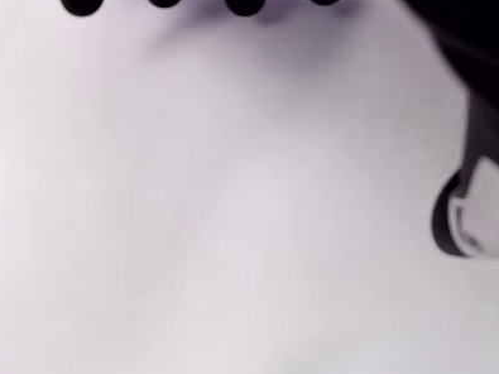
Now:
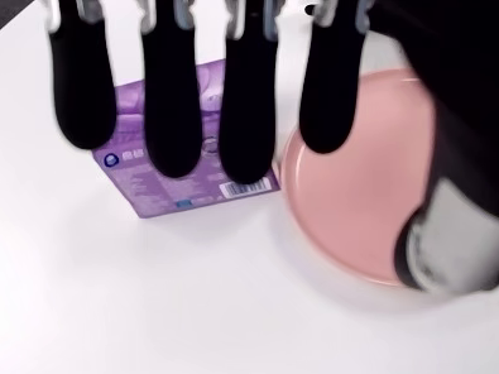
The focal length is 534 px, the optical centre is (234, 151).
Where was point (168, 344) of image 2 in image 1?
[144, 198]
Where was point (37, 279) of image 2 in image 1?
out of view
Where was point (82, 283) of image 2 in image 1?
out of view
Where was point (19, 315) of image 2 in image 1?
out of view
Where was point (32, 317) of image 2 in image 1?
out of view
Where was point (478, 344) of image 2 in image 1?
out of view
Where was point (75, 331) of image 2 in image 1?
out of view
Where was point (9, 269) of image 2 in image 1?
out of view
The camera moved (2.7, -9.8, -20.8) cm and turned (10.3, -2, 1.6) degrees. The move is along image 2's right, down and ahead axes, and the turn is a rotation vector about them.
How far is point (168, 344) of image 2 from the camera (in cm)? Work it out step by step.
Same point in image 1: (144, 198)
Lens distortion: too large to triangulate
Depth ≈ 37.9 cm
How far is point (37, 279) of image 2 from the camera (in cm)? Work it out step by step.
Same point in image 1: out of view, so can't triangulate
Depth ≈ 44.0 cm
